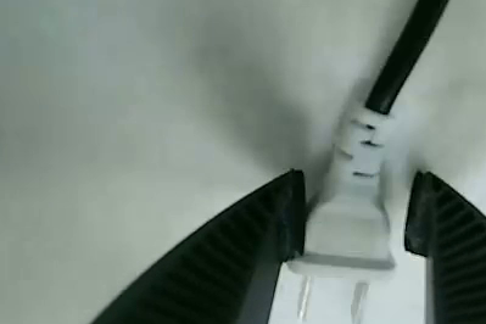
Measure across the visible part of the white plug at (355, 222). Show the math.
Actual size ~ 1.8 cm
Edges: (314, 206), (389, 235)
Size in pixels = sqrt((389 - 314)**2 + (235 - 206)**2) = 80 px
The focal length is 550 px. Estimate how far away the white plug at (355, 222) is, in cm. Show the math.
Distance = focal length * actual size / size in pixels = 550 * 1.8 / 80 = 12.4 cm
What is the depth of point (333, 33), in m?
0.110
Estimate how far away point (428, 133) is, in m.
0.120
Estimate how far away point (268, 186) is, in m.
0.119
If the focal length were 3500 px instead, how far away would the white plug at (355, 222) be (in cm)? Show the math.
Distance = focal length * actual size / size in pixels = 3500 * 1.8 / 80 = 78.8 cm
